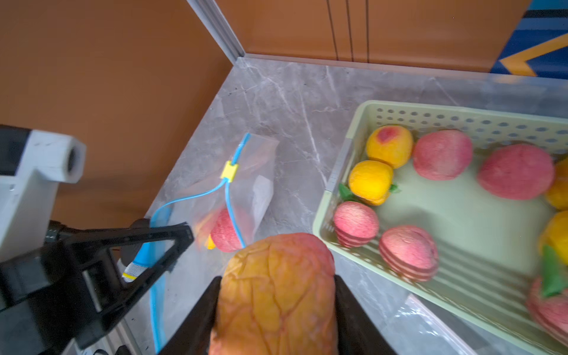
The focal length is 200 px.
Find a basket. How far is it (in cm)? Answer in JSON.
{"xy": [486, 230], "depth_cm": 25.5}
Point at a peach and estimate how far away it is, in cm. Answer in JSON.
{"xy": [442, 157], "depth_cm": 25.2}
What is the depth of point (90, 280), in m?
0.133
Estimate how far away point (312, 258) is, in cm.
8.3
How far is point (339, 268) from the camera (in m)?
0.314
